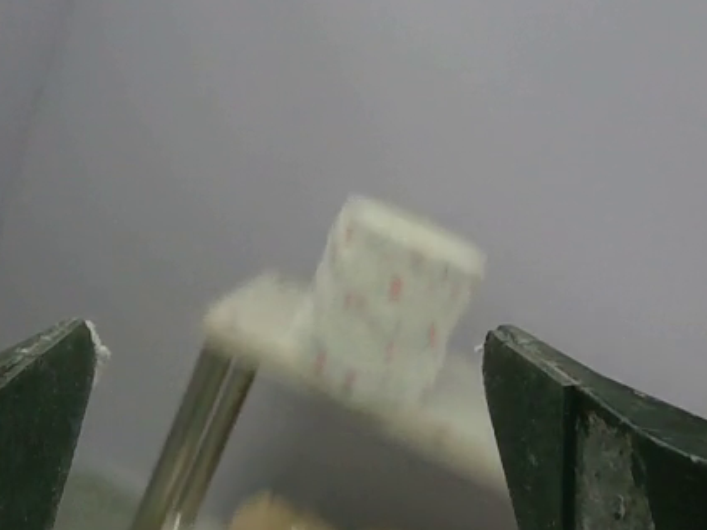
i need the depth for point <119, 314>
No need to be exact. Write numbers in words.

Eighty centimetres.

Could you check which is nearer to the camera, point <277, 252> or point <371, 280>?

Point <371, 280>.

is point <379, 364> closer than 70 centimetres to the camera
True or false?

True.

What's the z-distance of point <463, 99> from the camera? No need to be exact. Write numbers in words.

Seventy-two centimetres.

